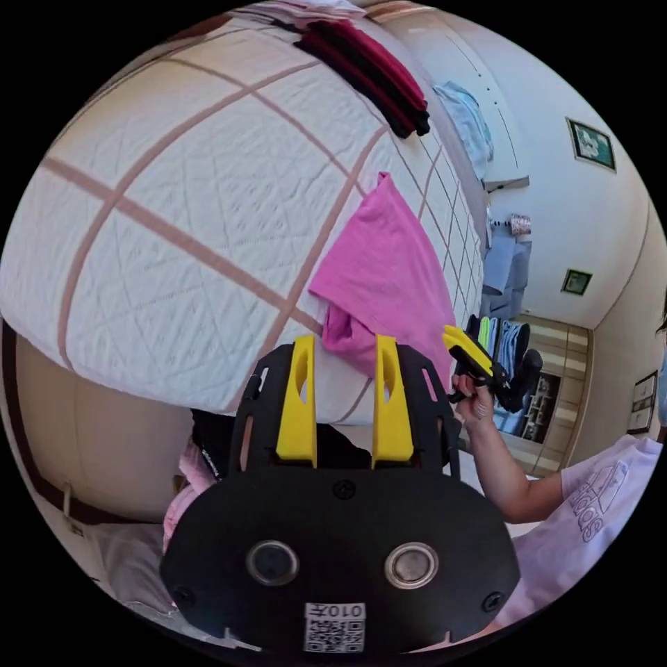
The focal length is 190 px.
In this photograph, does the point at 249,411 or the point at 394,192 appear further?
the point at 394,192

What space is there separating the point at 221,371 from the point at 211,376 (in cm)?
1.1

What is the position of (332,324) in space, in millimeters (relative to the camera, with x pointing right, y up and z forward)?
(-5, 17, 218)

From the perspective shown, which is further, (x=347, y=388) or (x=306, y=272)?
(x=347, y=388)

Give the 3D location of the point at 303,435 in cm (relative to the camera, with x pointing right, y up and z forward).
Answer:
(-1.2, -3.6, 6.8)

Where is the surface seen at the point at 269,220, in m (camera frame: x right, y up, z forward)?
(-0.061, 0.109, 0.153)

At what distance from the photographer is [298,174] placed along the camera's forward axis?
160mm

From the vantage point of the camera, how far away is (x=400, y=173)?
0.278 m

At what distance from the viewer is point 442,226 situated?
0.445 m

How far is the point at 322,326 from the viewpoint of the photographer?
0.717 ft

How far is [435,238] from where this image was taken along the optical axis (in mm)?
416

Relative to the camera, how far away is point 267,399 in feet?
0.263

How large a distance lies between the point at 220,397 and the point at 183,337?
71 mm

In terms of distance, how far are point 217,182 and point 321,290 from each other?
144 mm

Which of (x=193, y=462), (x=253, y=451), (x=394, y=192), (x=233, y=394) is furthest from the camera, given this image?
(x=193, y=462)

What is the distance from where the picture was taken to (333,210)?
0.198 metres

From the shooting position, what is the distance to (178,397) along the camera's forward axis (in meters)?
0.141

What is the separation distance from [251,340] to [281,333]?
0.030m

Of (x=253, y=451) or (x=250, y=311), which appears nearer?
(x=253, y=451)

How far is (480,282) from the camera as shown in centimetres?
97.9

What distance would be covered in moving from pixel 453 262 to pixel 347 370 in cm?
53.7

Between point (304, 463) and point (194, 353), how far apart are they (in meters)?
0.137

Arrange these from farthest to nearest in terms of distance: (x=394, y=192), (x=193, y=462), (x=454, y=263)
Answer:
(x=454, y=263)
(x=193, y=462)
(x=394, y=192)
